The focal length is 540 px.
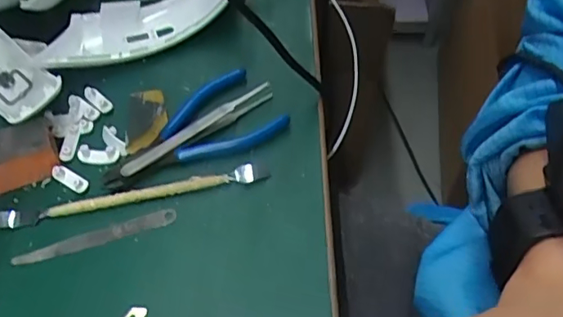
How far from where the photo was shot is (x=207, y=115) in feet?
1.18

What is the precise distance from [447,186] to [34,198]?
849mm

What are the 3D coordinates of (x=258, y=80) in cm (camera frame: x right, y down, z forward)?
(-1.6, -5.4, 37.5)

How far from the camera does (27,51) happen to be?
389 millimetres

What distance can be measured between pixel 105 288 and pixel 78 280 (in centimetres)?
1.7

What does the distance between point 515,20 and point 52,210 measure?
773 millimetres

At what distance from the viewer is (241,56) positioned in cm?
38.7

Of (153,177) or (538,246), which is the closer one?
(538,246)

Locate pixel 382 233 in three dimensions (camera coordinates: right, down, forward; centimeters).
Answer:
(8.0, 6.0, 43.1)

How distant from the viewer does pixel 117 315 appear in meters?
0.30

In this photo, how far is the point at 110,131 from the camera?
35.7 centimetres

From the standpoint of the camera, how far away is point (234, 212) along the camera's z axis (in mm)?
328

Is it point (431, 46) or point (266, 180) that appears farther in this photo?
point (431, 46)

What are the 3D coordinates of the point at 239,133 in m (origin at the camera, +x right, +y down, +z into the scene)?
(-0.027, -0.016, 0.355)

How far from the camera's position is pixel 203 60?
38.8cm

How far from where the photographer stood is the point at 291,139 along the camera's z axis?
357mm

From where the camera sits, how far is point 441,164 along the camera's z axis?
3.350 feet

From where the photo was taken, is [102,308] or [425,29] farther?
[425,29]

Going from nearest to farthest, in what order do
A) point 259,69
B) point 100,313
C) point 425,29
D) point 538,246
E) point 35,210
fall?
point 538,246 < point 100,313 < point 35,210 < point 259,69 < point 425,29

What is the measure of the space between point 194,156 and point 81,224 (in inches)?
3.10

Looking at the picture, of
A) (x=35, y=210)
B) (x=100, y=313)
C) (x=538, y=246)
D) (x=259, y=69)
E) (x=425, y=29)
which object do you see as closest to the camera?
(x=538, y=246)

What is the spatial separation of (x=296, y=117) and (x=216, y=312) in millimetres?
135

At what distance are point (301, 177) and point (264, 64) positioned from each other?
0.282 ft
